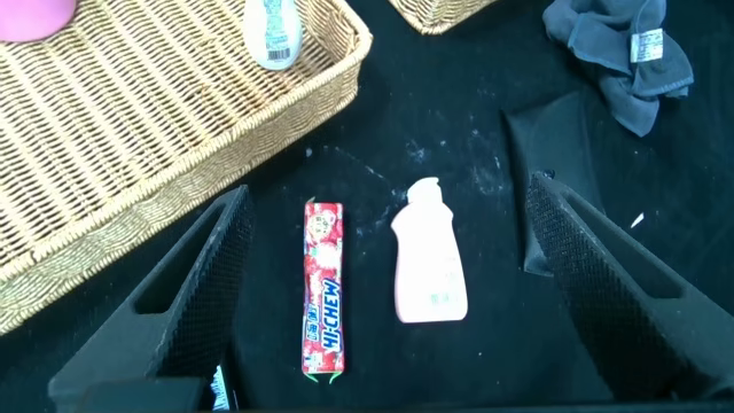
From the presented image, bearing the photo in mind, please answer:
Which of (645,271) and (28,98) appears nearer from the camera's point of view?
(645,271)

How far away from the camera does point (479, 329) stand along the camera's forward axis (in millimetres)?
300

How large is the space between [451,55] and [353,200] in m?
0.19

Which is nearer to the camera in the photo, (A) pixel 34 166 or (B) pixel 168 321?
(B) pixel 168 321

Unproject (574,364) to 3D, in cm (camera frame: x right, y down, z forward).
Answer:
(17.6, 13.1, 30.2)

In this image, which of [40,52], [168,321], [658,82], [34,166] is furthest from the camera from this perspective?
[658,82]

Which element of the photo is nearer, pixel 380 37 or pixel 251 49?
pixel 251 49

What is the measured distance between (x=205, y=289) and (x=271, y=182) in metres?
0.23

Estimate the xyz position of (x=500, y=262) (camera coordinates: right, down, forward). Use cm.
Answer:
(12.2, 4.9, 32.1)

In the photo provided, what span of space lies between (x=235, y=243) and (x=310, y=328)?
0.18 meters

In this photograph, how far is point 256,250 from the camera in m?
0.29

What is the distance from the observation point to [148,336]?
69mm

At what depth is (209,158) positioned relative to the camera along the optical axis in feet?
0.81

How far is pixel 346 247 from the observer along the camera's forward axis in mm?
306

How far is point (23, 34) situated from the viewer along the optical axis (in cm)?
30.3

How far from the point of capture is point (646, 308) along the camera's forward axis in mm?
72

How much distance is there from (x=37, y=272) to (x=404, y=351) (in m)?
0.25

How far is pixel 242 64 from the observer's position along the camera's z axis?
0.34 meters

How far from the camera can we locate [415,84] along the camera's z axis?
0.37m

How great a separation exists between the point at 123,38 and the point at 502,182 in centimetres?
36.7

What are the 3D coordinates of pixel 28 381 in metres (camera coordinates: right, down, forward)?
(-0.221, 0.118, 0.245)

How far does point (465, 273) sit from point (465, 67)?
0.699ft

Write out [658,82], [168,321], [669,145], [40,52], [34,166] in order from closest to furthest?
[168,321], [34,166], [40,52], [658,82], [669,145]
